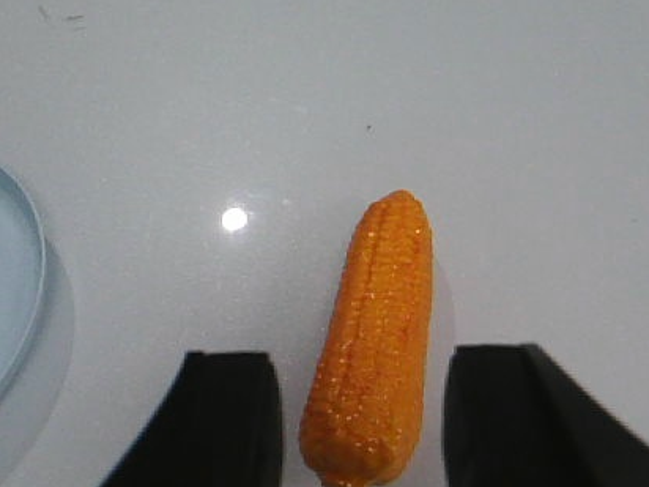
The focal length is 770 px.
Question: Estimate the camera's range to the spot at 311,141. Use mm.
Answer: 412 millimetres

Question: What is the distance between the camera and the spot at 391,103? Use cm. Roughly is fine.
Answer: 42 centimetres

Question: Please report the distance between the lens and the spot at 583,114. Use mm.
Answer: 404 millimetres

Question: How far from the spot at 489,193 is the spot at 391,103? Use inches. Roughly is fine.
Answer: 3 inches

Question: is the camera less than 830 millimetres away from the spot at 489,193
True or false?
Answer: True

